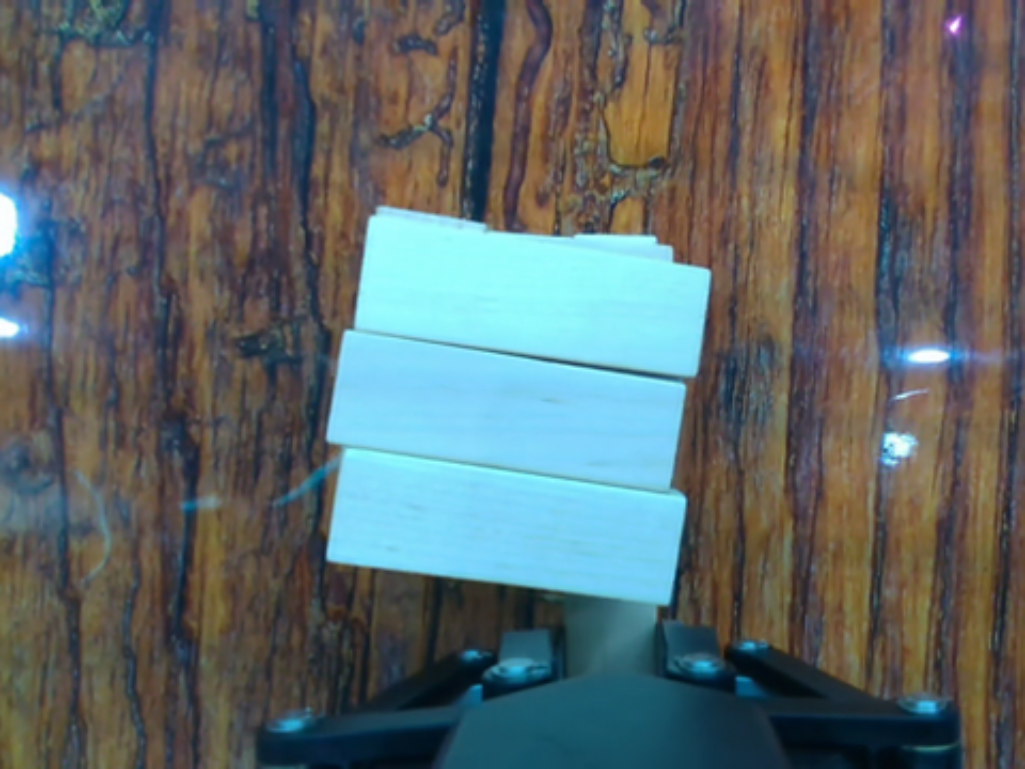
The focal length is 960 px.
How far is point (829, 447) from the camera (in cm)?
30.8
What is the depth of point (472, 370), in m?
0.210
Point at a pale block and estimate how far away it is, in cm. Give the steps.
Location: (440, 520)
Opposite edges: (336, 504), (677, 550)
Span in pixels = √((677 − 336)² + (550 − 504)²) = 344 px
Physical span ≈ 7.5 cm
Depth = focal length × physical span / span in pixels = 960 × 7.5 / 344 = 20.9 cm
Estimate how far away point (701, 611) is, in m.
0.305
